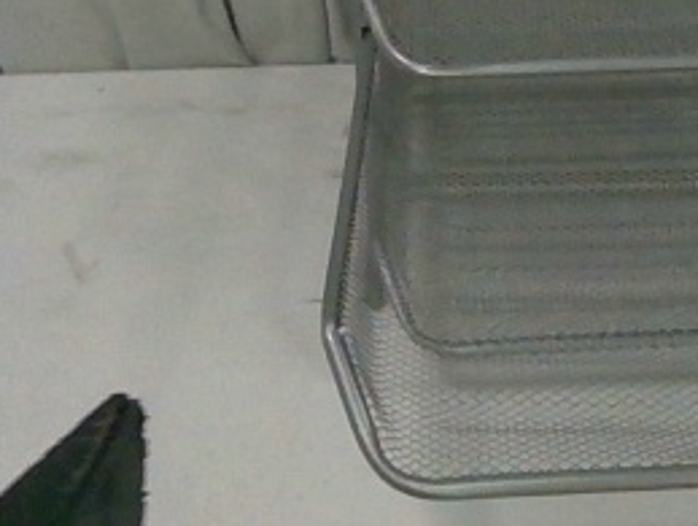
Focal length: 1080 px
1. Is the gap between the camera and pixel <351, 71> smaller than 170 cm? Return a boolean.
True
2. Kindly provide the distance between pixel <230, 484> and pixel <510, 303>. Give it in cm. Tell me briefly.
Roughly 16.8 cm in a straight line.
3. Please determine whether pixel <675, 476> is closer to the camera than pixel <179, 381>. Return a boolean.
True
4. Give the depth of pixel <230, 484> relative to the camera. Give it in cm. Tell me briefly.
Close to 46.3 cm.
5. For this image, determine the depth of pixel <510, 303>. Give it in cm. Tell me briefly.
Pixel <510, 303> sits about 54.1 cm away.
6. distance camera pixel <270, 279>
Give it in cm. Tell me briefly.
Somewhere near 57.6 cm.
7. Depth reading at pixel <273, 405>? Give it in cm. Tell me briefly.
Roughly 49.8 cm.
